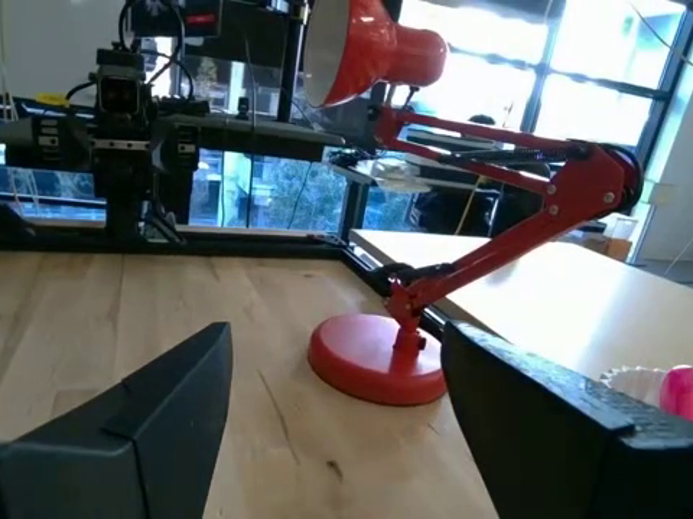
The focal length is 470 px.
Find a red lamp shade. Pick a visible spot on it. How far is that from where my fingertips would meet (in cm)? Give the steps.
Where the fingertips would meet: at (340, 340), depth ≈ 10.9 cm
Red lamp shade: at (364, 51), depth ≈ 42.5 cm
Ahead = object depth − fingertip depth = 42.5 − 10.9 = 31.6 cm
Right of the fingertips ≈ 5.3 cm
Down from the fingertips ≈ -21.1 cm
Distance = √(ahead² + right² + down²) = √(31.6² + 5.3² + (-21.1)²) = 38.4 cm
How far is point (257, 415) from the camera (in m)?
0.39
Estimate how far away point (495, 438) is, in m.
0.08
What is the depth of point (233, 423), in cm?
37.5
